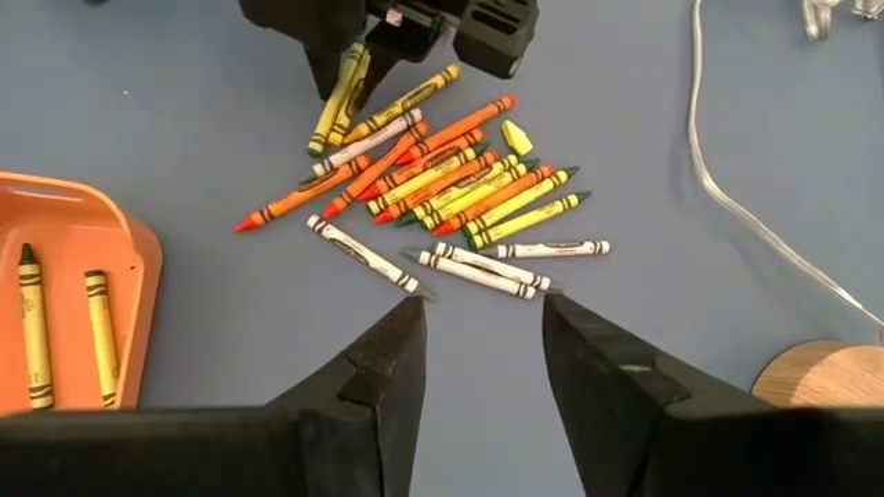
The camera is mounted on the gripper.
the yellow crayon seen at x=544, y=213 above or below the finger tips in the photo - Above.
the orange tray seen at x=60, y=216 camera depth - 0.250 m.
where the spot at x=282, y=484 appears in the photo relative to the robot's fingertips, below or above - Below.
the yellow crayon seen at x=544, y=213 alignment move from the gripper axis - Right by 0.056 m, down by 0.028 m.
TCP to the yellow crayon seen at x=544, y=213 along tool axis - 0.190 m.
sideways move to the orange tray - Left by 0.225 m.
